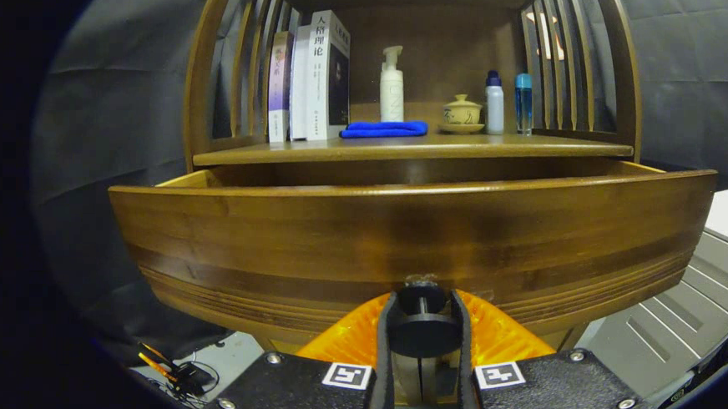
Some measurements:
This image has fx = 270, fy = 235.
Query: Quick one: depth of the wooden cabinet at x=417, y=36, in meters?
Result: ~0.492 m
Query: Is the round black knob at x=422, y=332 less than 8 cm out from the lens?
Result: No
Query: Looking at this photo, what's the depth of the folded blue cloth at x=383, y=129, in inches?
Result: ~17.1 in
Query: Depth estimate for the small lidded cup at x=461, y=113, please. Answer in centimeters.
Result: ~43.3 cm
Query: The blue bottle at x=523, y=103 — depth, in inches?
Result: ~17.0 in
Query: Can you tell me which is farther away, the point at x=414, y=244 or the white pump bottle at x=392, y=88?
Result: The white pump bottle at x=392, y=88
